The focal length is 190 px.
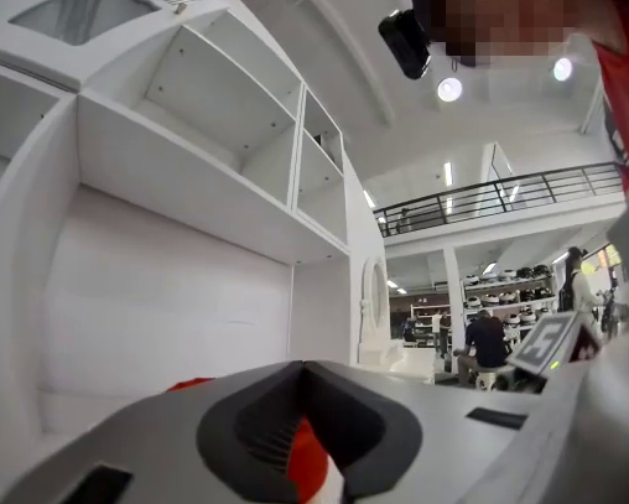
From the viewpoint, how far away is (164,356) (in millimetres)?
276

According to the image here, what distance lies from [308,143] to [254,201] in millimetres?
334

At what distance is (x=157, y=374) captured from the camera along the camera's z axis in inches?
9.88

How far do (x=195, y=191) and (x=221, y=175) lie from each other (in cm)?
6.8

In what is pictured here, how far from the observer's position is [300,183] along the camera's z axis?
0.688 m

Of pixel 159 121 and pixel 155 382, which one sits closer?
pixel 155 382

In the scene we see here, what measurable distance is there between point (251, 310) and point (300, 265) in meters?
0.236

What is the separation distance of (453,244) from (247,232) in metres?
3.761

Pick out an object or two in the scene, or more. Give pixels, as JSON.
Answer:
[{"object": "red container", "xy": [307, 467]}]

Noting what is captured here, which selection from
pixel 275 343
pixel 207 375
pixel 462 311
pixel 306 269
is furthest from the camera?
pixel 462 311

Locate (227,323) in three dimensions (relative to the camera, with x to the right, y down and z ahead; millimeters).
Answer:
(-223, 184, 424)

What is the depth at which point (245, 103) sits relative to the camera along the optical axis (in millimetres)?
398

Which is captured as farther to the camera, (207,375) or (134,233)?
(207,375)

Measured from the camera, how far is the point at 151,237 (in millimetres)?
314

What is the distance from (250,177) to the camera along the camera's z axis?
512 mm

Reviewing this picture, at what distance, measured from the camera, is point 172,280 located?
0.335 metres

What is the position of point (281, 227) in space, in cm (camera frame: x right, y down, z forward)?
(-7.0, -5.4, 39.9)

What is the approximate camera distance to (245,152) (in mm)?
540
